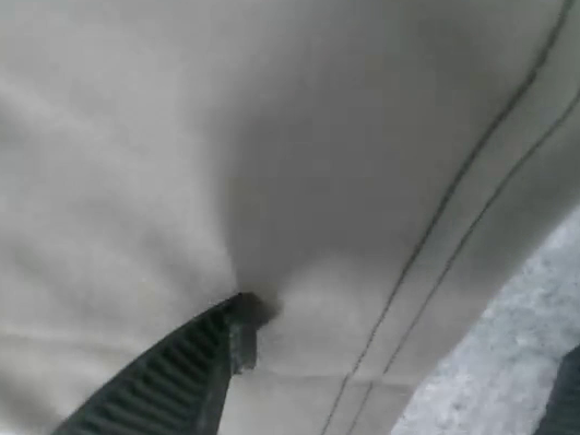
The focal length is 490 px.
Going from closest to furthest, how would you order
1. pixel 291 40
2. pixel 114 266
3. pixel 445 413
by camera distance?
pixel 291 40 → pixel 114 266 → pixel 445 413

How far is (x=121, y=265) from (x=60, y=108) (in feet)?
0.149

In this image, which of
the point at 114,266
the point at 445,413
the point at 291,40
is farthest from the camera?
the point at 445,413

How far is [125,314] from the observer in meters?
0.145

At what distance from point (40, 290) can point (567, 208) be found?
14.3 cm

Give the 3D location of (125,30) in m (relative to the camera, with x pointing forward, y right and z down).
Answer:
(0.104, -0.034, -0.039)

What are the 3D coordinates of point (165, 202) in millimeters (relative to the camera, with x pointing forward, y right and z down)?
(126, -32, -4)

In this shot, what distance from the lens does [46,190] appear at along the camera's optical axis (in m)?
0.123

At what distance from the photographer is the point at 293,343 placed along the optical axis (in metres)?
0.158

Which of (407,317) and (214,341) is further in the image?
(407,317)

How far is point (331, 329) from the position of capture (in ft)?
0.505

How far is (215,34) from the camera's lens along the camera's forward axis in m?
0.103

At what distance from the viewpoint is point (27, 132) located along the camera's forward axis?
0.374ft

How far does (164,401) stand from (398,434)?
0.124 meters

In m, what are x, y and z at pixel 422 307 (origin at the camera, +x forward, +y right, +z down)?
(0.147, 0.040, 0.027)

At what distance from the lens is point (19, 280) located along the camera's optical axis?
5.42 inches

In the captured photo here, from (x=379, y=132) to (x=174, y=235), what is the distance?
0.061 m

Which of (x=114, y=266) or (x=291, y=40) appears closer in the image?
(x=291, y=40)

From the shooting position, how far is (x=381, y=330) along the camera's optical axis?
0.154 metres

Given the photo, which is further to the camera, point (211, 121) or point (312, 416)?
point (312, 416)

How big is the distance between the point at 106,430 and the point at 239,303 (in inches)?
2.19

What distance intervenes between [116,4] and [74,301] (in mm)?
83

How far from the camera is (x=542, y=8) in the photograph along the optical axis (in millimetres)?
98
